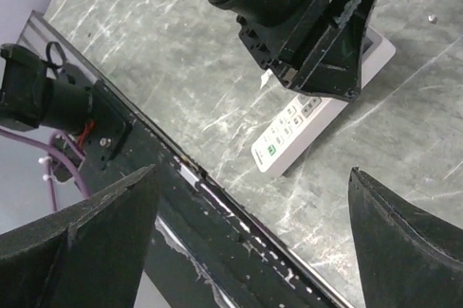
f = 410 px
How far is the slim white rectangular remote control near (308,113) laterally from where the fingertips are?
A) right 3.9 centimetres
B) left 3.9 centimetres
A) right 3.9 centimetres
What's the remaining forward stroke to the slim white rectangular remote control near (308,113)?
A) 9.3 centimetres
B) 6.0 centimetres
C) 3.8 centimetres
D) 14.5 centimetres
D) 14.5 centimetres
